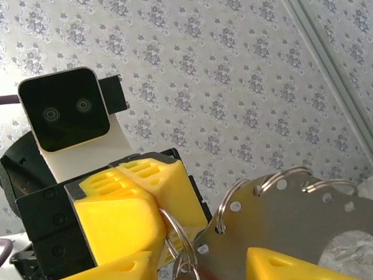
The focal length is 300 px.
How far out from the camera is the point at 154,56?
28.22 inches

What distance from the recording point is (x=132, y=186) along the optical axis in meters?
0.123

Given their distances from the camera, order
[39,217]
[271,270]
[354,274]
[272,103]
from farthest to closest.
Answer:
[272,103]
[354,274]
[39,217]
[271,270]

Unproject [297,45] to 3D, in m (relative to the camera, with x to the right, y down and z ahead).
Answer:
(0.278, -0.234, 0.745)

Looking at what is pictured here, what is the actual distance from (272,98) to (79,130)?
0.648m

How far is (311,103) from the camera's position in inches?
30.11

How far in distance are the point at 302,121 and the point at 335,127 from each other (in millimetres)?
93

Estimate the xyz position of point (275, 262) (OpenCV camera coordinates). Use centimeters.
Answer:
(2.4, 3.3, 8.0)

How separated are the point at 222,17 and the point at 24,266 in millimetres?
646

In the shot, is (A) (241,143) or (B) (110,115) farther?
(A) (241,143)

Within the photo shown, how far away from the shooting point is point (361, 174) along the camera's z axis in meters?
0.801

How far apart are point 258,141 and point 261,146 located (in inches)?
0.69

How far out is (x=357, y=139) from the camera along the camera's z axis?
787 millimetres

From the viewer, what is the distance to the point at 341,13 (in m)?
0.631

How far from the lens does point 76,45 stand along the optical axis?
697 millimetres

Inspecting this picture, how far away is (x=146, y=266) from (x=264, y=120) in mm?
715

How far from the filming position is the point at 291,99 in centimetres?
75.9

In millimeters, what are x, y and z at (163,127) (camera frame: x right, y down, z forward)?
(-56, -31, 735)

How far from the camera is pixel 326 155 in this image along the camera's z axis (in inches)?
30.89

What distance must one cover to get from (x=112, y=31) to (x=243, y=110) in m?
0.360

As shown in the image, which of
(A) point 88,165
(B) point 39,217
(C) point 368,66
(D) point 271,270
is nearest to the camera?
(D) point 271,270

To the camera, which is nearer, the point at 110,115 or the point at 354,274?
the point at 110,115

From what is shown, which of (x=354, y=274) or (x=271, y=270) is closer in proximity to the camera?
(x=271, y=270)
